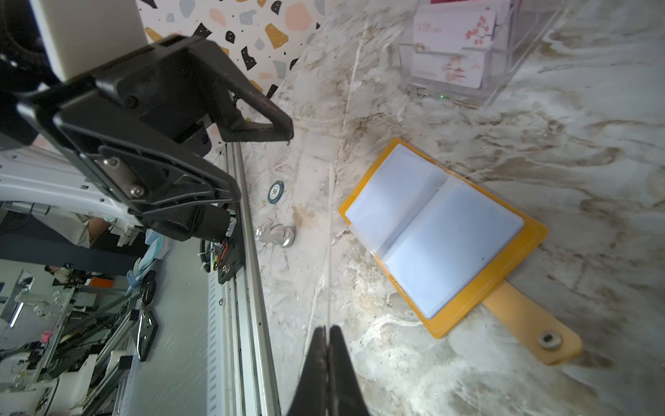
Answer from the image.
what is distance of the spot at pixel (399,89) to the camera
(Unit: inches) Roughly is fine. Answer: Approx. 11 in.
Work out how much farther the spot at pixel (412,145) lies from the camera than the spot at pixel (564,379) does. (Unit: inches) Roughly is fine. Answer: Approx. 5 in.
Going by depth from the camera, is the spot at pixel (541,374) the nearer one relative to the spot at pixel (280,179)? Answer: Yes.
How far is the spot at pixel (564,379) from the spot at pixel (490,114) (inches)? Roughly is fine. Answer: Approx. 7 in.
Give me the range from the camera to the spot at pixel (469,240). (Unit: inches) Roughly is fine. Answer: Approx. 7 in.
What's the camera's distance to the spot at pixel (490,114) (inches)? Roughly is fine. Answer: Approx. 8 in.
